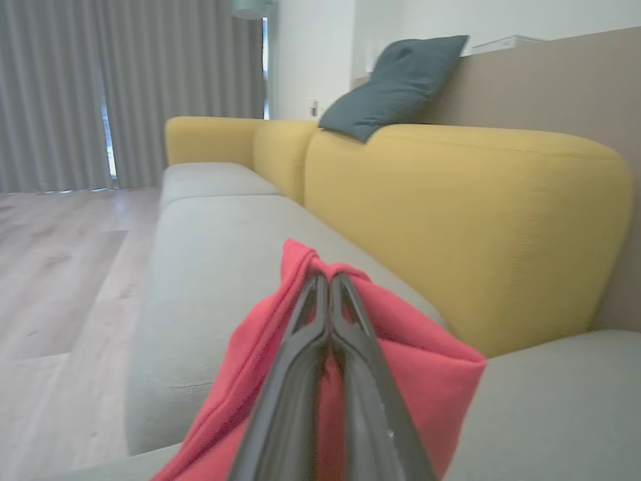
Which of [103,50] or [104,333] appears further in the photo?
[103,50]

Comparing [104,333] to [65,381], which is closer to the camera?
[65,381]

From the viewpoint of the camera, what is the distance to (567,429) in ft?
1.07

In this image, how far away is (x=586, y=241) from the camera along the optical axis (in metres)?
0.56

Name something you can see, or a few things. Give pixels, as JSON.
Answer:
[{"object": "garment", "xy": [413, 354]}]

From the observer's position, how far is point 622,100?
62.1 centimetres

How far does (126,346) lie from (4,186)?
2939 millimetres

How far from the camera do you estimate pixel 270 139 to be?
2.04 meters

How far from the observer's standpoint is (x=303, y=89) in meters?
2.38

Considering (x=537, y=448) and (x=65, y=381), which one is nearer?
(x=537, y=448)

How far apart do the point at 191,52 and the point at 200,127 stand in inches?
43.97

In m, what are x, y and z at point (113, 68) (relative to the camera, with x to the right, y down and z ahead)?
(-1.804, -1.504, 2.879)

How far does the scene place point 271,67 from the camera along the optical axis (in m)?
3.14

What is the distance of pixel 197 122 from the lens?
2.48 metres

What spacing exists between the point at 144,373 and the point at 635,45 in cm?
103.6

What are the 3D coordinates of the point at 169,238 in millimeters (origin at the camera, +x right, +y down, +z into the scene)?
(-436, -6, 949)

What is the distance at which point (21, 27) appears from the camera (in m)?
2.56

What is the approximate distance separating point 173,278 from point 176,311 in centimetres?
14.1
